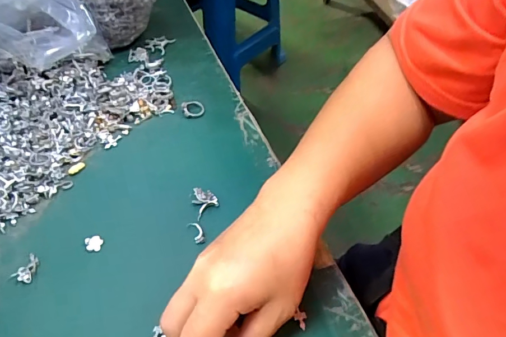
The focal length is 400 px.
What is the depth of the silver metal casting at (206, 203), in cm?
36.9
